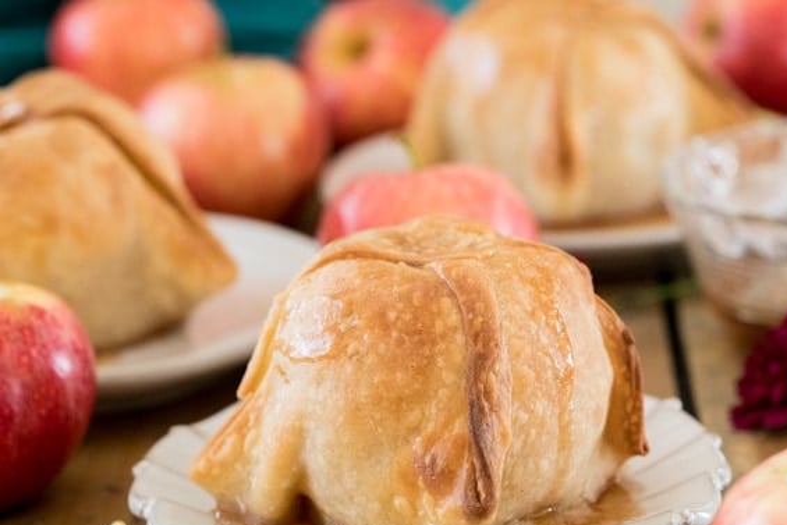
does pixel (438,486) exceed 1300 millimetres in distance from the camera No.
How far off is the red apple seen at (429,199) from whoever took this picture? Reply in plain English. Estimated at 775 millimetres.
please estimate depth for the apple dumpling seen at (429,392)
Reply in plain English. It's about 625 millimetres away.
I'd like to know the distance between the purple flower seen at (783,372) and the white plate in background seen at (208,322). Reply in plain English. Approximately 196 millimetres.
